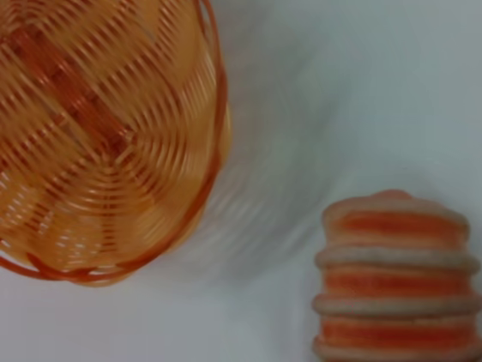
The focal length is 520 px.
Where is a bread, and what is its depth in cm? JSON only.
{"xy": [399, 286], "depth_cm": 17.4}
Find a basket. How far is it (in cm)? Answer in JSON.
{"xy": [95, 114], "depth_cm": 21.9}
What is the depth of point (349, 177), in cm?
21.7
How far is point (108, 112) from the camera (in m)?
0.219
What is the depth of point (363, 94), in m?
0.225
